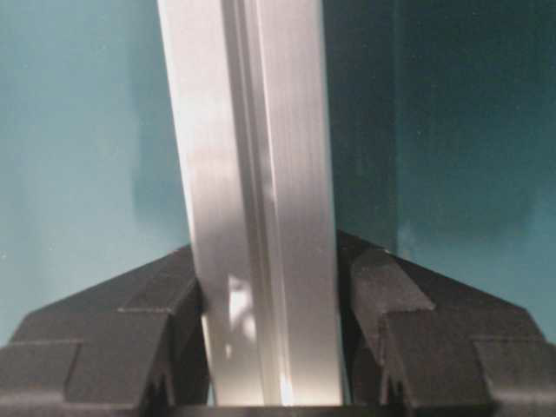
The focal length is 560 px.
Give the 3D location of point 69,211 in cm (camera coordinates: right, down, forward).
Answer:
(-6.4, -0.2, 17.6)

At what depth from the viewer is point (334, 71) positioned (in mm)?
154

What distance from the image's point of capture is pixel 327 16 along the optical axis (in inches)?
5.88

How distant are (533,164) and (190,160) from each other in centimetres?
10.2

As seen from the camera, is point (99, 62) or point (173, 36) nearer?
point (173, 36)

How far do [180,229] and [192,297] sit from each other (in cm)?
6.7

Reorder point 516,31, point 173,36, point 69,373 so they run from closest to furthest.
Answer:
point 69,373 → point 173,36 → point 516,31

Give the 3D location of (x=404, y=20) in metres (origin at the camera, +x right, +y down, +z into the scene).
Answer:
(0.034, -0.052, 0.149)

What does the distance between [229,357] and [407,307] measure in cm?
4.5

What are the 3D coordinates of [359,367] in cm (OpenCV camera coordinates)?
(1.8, 3.3, 12.3)

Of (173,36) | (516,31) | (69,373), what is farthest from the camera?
(516,31)

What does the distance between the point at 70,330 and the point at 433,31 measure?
118mm

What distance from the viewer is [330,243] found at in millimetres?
114

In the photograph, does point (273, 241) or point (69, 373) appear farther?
point (273, 241)

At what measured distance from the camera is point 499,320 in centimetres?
8.6

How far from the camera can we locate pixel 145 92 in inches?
6.36

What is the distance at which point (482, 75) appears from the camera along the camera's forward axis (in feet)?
0.500

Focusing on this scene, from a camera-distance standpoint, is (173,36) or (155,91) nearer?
(173,36)

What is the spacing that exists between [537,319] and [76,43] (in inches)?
6.31

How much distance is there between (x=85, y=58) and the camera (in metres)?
0.160

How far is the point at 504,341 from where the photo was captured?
0.262 feet

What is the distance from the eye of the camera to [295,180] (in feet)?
0.365
